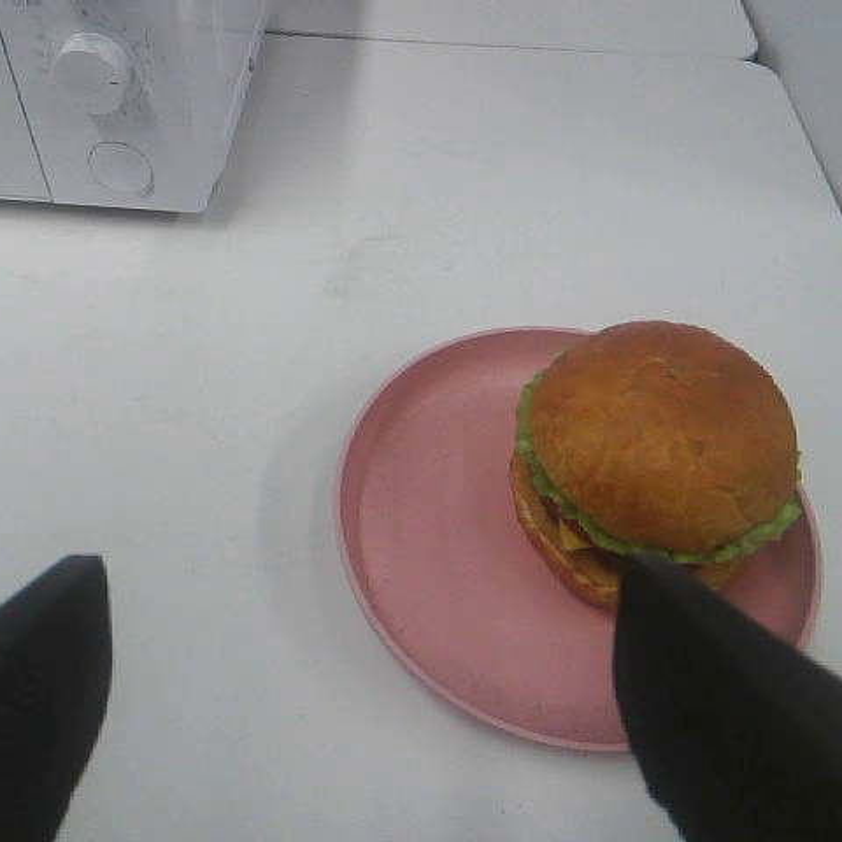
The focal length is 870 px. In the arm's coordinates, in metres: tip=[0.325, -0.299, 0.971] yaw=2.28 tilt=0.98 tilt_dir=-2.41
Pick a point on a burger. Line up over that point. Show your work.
Burger: at (656, 458)
Where the gripper would land: below the picture
Offset right in the picture ≈ 0.106 m
Offset up in the picture ≈ 0.121 m
Picture right, in the arm's axes = (cos(yaw), sin(yaw)) = (cos(2.28), sin(2.28)) = (-0.651, 0.759)
Picture up, in the arm's axes = (-sin(yaw), cos(yaw)) = (-0.759, -0.651)
Move = offset right * picture right + offset up * picture up = 0.106 * (-0.651, 0.759) + 0.121 * (-0.759, -0.651) = (-0.161, 0.002) m
Target = tip + move = (0.325, -0.299) + (-0.161, 0.002) = (0.164, -0.297) m
Length of the move = sqrt((-0.161)^2 + 0.002^2) = 0.161 m
Lined up before the move (within 0.02 m)? 0.161 >= 0.02, so no
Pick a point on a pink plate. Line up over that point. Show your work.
Pink plate: at (434, 525)
Where the gripper would land: below the picture
Offset right in the picture ≈ 0.029 m
Offset up in the picture ≈ 0.136 m
Picture right, in the arm's axes = (cos(yaw), sin(yaw)) = (cos(2.28), sin(2.28)) = (-0.651, 0.759)
Picture up, in the arm's axes = (-sin(yaw), cos(yaw)) = (-0.759, -0.651)
Move = offset right * picture right + offset up * picture up = 0.029 * (-0.651, 0.759) + 0.136 * (-0.759, -0.651) = (-0.122, -0.067) m
Target = tip + move = (0.325, -0.299) + (-0.122, -0.067) = (0.203, -0.366) m
Length of the move = sqrt((-0.122)^2 + (-0.067)^2) = 0.139 m
Lined up before the move (within 0.02 m)? 0.139 >= 0.02, so no
